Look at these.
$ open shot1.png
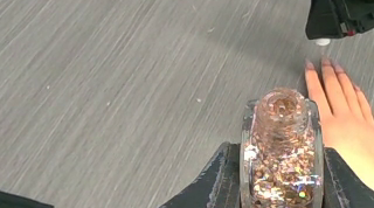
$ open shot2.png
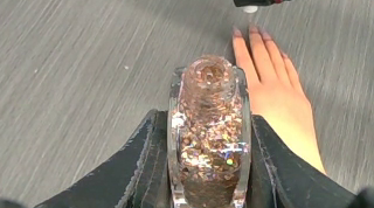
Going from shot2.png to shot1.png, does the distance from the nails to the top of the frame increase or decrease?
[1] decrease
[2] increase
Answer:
2
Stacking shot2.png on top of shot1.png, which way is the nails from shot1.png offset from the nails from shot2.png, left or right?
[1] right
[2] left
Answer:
1
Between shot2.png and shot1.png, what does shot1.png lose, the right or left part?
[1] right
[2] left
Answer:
1
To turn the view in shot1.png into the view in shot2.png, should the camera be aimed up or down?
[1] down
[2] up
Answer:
1
